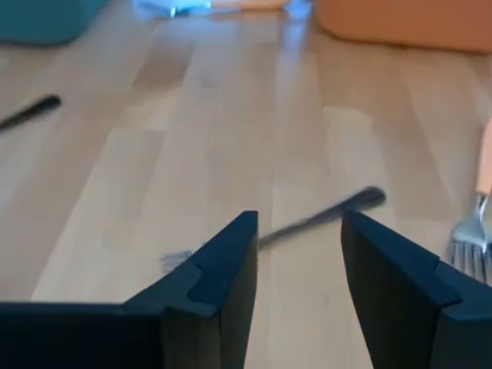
Q1. Need the left-right offset of the orange-tan-handled fork at (467, 238) wrt the fingertips. I need it in centimetres. No need to be exact. Tell me briefly.
A1. Roughly 14 cm right.

Q2. In this camera frame, is the orange-tan-handled fork at (467, 238) above or below where the gripper is pointing, i.e. should it move up or down? Tell me briefly.
A2. Down, in the image.

